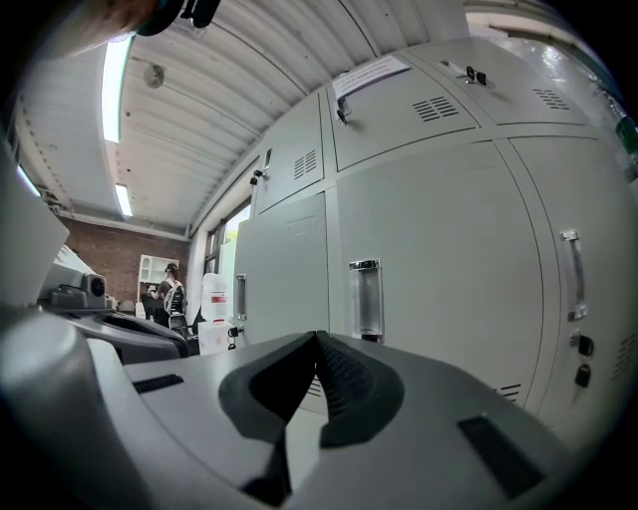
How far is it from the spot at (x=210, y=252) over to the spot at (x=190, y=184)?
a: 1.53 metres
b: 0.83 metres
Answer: a
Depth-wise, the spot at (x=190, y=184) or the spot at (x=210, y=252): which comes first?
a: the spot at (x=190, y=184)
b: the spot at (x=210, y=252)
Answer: a
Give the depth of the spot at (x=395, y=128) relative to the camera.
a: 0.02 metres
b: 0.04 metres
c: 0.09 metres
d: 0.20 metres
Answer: d
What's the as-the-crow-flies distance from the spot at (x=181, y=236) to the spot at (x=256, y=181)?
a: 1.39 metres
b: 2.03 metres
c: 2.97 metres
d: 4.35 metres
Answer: d
